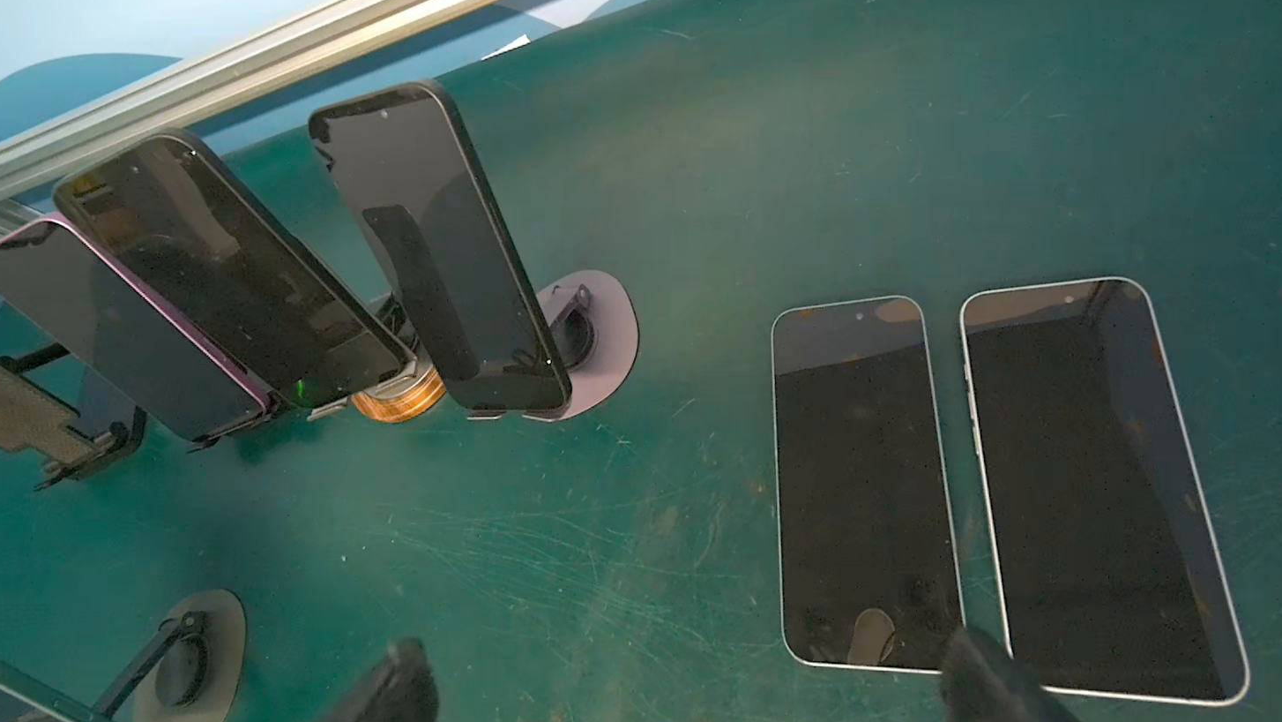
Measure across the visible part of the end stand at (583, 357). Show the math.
Actual size ≈ 8.3 cm
Edges: (577, 415), (593, 270)
Apparent size = √((593 − 577)² + (415 − 270)²) = 146 px
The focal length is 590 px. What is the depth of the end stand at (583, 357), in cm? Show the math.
Depth = focal length × actual size / apparent size = 590 × 8.3 / 146 = 33.5 cm
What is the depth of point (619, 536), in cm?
29.3
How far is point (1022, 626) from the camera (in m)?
0.225
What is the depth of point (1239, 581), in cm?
21.0
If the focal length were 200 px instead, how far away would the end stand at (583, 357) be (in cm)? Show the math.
Depth = focal length × actual size / apparent size = 200 × 8.3 / 146 = 11.4 cm
